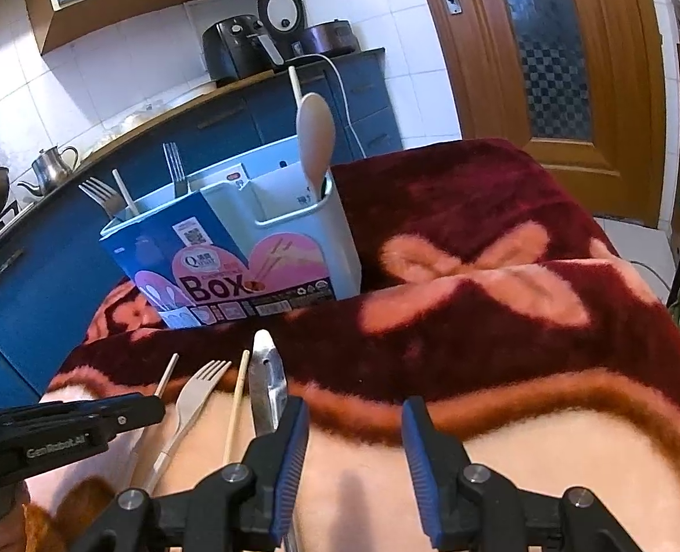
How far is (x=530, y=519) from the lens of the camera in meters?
0.06

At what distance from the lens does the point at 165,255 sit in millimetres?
233

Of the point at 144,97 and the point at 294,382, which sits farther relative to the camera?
the point at 144,97

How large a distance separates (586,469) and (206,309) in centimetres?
27.2

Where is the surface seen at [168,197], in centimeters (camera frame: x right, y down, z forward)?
(-15.1, -7.3, 28.4)

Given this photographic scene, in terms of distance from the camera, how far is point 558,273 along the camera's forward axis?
0.649ft

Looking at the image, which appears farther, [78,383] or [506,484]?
[78,383]

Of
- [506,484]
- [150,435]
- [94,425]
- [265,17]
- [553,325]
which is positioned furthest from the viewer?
[265,17]

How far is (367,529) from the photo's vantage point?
0.12m

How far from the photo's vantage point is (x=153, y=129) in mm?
682

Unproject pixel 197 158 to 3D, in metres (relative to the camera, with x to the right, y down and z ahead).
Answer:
(-0.352, -0.297, 0.802)

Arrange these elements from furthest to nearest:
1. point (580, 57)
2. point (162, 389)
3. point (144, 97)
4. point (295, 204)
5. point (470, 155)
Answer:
point (144, 97) → point (580, 57) → point (470, 155) → point (295, 204) → point (162, 389)

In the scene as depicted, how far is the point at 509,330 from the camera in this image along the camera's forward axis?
17.9 cm

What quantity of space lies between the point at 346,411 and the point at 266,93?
1.00 m

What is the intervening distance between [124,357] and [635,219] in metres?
1.64

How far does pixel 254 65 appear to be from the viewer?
107.6cm

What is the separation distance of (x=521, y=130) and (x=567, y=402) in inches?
54.31

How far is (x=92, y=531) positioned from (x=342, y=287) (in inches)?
8.80

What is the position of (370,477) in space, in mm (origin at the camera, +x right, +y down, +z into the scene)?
(13, 88, 138)

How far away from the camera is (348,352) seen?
0.21 meters

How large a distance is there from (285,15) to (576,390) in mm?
1700

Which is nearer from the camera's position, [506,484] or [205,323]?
[506,484]

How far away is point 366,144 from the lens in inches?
52.86
